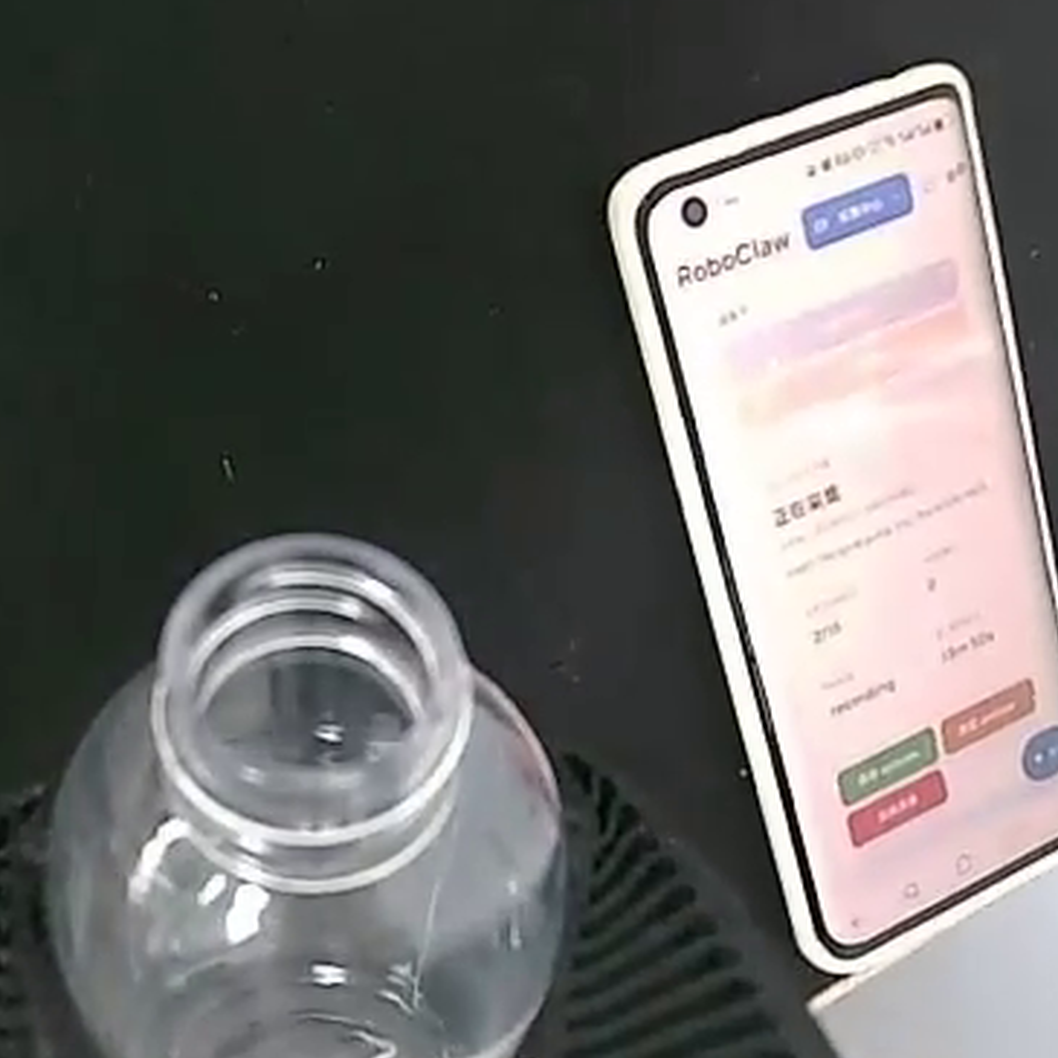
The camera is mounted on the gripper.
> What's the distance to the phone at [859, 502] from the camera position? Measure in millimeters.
244 millimeters
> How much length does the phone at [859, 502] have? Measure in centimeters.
15.8 centimeters
